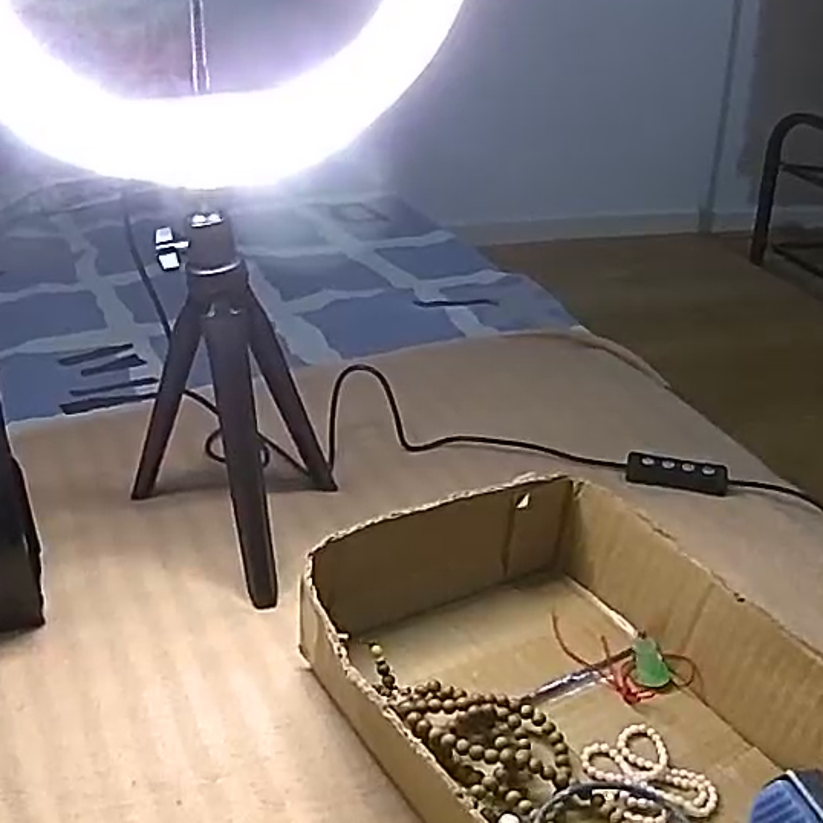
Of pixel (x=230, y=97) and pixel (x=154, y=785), pixel (x=154, y=785) is lower.
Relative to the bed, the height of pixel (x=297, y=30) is 28.4cm.
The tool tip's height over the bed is 21.9cm.
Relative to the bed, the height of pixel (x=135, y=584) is 0.0cm.
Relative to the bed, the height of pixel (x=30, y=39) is 28.8cm.
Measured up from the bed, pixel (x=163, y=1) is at 30.0cm.
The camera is 32.0cm above the bed.
